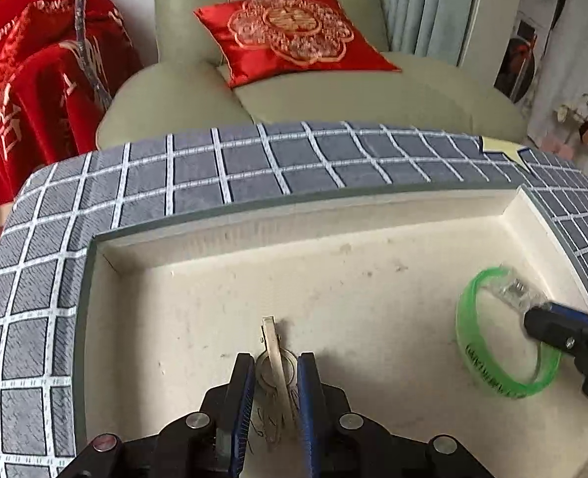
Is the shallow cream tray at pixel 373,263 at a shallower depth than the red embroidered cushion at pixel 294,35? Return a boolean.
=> true
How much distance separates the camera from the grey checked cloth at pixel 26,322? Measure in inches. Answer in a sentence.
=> The distance from the camera to the grey checked cloth at pixel 26,322 is 4.9in.
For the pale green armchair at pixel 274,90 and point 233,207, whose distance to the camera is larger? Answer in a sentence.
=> Checking the pale green armchair at pixel 274,90 against point 233,207, the farther from the camera turns out to be the pale green armchair at pixel 274,90.
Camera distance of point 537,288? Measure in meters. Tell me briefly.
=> Point 537,288 is at a depth of 0.168m.
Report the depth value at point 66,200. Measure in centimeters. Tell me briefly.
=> Point 66,200 is at a depth of 19.2cm.
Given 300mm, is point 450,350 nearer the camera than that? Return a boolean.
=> true
